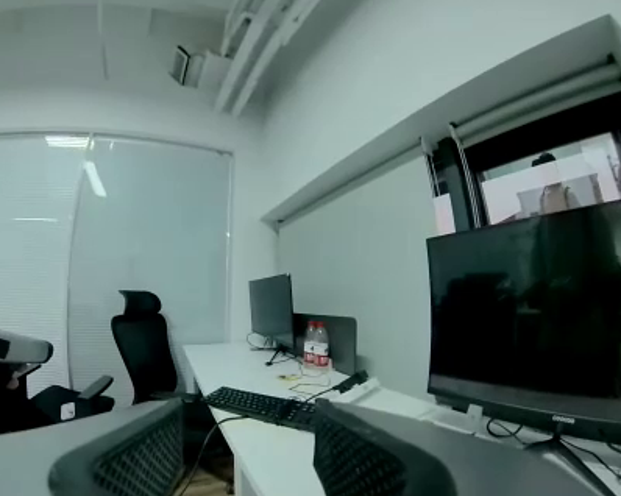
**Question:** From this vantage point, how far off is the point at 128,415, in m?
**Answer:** Somewhere near 0.059 metres.

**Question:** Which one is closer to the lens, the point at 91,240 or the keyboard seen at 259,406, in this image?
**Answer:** The keyboard seen at 259,406 is nearer the lens.

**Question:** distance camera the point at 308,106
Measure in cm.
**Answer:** I'd estimate 151.9 centimetres.

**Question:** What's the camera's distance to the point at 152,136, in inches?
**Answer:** It's roughly 58.4 inches from the lens.

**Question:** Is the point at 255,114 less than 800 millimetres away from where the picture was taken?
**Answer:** nope

